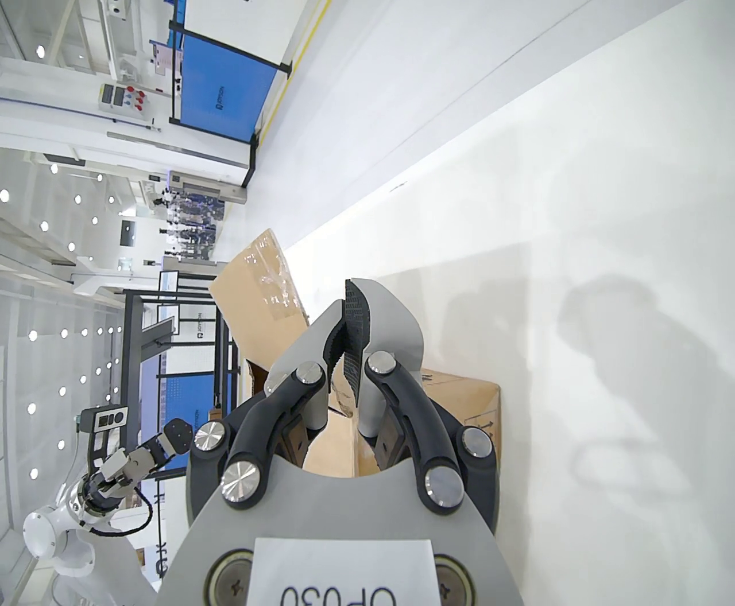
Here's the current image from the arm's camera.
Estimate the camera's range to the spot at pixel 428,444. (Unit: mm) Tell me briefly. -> Depth: 65 mm.
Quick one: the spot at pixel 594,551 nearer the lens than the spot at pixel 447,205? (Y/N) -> Y.
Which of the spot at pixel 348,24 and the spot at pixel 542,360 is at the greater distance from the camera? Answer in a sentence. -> That would be the spot at pixel 348,24.
